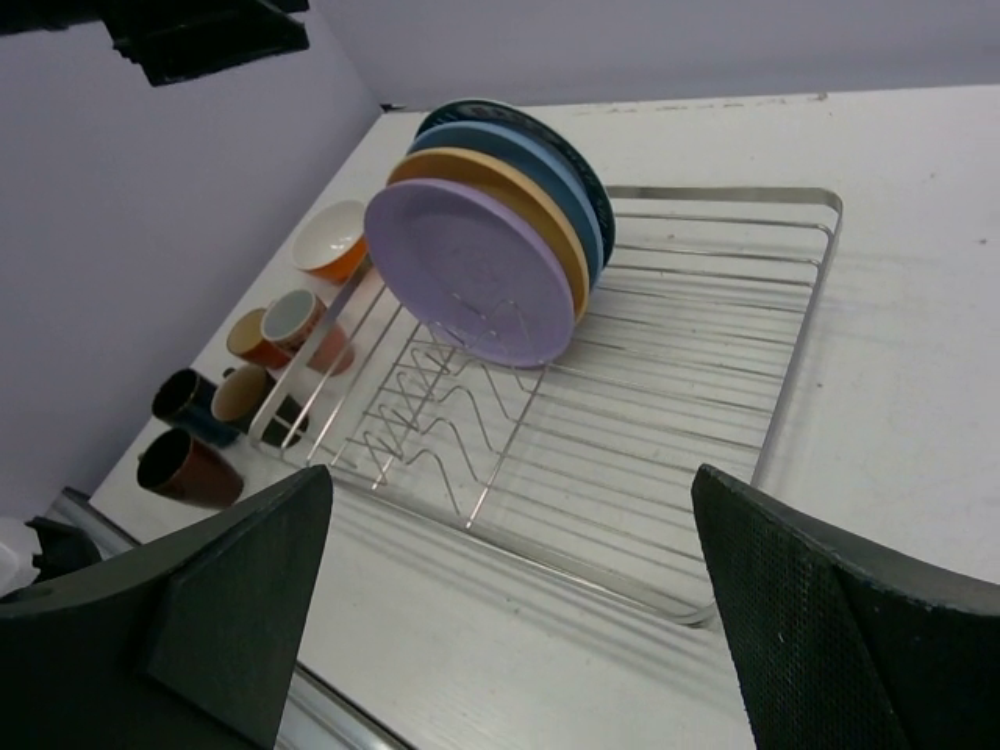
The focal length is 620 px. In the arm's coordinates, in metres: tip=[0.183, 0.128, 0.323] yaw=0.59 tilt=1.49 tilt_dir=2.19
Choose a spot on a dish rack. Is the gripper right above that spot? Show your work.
Dish rack: pixel (560, 464)
Going straight down, the gripper lands at: (706, 670)
Gap right in the picture: about -0.091 m
Gap up in the picture: about 0.164 m
Picture right, in the arm's axes = (cos(yaw), sin(yaw)) = (cos(0.59), sin(0.59)) = (0.831, 0.556)
Picture up, in the arm's axes = (-sin(yaw), cos(yaw)) = (-0.556, 0.831)
Move = gap right * picture right + gap up * picture up = -0.091 * (0.831, 0.556) + 0.164 * (-0.556, 0.831) = (-0.167, 0.086) m
New position = tip + move = (0.183, 0.128) + (-0.167, 0.086) = (0.016, 0.214) m
Length of the move = sqrt((-0.167)^2 + 0.086^2) = 0.188 m
Lined up (within 0.02 m)? 0.188 >= 0.02, so no
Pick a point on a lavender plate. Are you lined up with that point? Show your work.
Lavender plate: pixel (457, 257)
Going straight down, the gripper lands at: (706, 670)
Gap right in the picture: about -0.134 m
Gap up in the picture: about 0.312 m
Picture right, in the arm's axes = (cos(yaw), sin(yaw)) = (cos(0.59), sin(0.59)) = (0.831, 0.556)
Picture up, in the arm's axes = (-sin(yaw), cos(yaw)) = (-0.556, 0.831)
Move = gap right * picture right + gap up * picture up = -0.134 * (0.831, 0.556) + 0.312 * (-0.556, 0.831) = (-0.285, 0.185) m
New position = tip + move = (0.183, 0.128) + (-0.285, 0.185) = (-0.102, 0.313) m
Length of the move = sqrt((-0.285)^2 + 0.185^2) = 0.340 m
Lined up (within 0.02 m)? 0.340 >= 0.02, so no
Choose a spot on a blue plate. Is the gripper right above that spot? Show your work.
Blue plate: pixel (497, 141)
Going straight down, the gripper lands at: (706, 670)
Gap right in the picture: about -0.063 m
Gap up in the picture: about 0.332 m
Picture right, in the arm's axes = (cos(yaw), sin(yaw)) = (cos(0.59), sin(0.59)) = (0.831, 0.556)
Picture up, in the arm's axes = (-sin(yaw), cos(yaw)) = (-0.556, 0.831)
Move = gap right * picture right + gap up * picture up = -0.063 * (0.831, 0.556) + 0.332 * (-0.556, 0.831) = (-0.237, 0.241) m
New position = tip + move = (0.183, 0.128) + (-0.237, 0.241) = (-0.054, 0.369) m
Length of the move = sqrt((-0.237)^2 + 0.241^2) = 0.338 m
Lined up (within 0.02 m)? 0.338 >= 0.02, so no
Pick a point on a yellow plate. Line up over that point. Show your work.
Yellow plate: pixel (477, 171)
Going straight down, the gripper lands at: (706, 670)
Gap right in the picture: about -0.079 m
Gap up in the picture: about 0.307 m
Picture right, in the arm's axes = (cos(yaw), sin(yaw)) = (cos(0.59), sin(0.59)) = (0.831, 0.556)
Picture up, in the arm's axes = (-sin(yaw), cos(yaw)) = (-0.556, 0.831)
Move = gap right * picture right + gap up * picture up = -0.079 * (0.831, 0.556) + 0.307 * (-0.556, 0.831) = (-0.236, 0.211) m
New position = tip + move = (0.183, 0.128) + (-0.236, 0.211) = (-0.053, 0.339) m
Length of the move = sqrt((-0.236)^2 + 0.211^2) = 0.317 m
Already lined up (within 0.02 m)? 0.317 >= 0.02, so no
